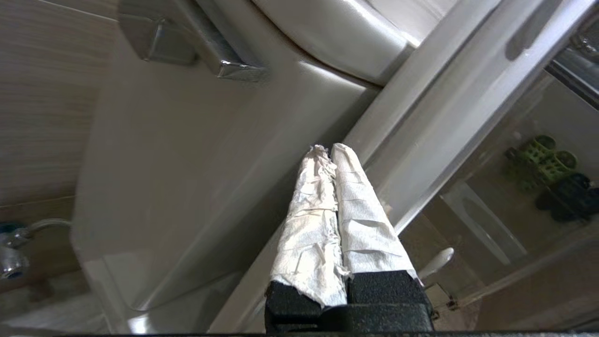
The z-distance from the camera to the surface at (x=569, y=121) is 1139 mm.
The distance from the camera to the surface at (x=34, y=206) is 466 mm.
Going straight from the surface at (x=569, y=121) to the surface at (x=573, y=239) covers 448 mm.
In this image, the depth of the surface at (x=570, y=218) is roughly 1169 mm.
